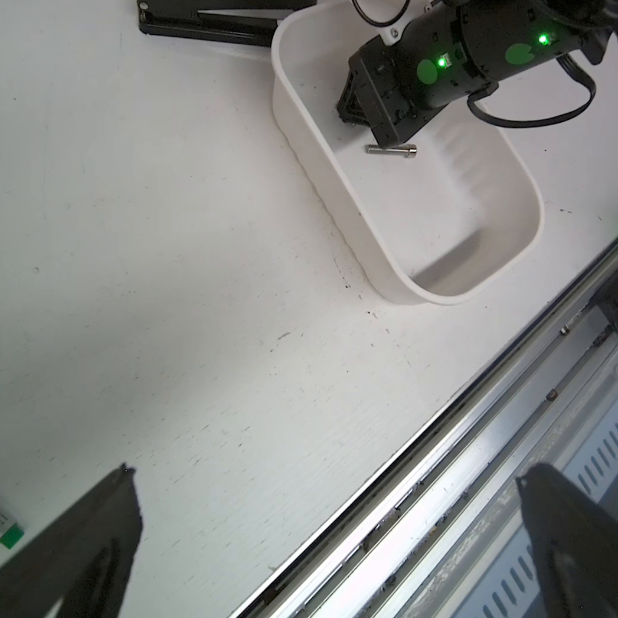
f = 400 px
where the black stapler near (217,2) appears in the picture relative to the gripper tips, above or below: above
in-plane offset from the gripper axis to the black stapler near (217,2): 0.10 m left, 0.12 m up
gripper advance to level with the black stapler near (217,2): 0.32 m
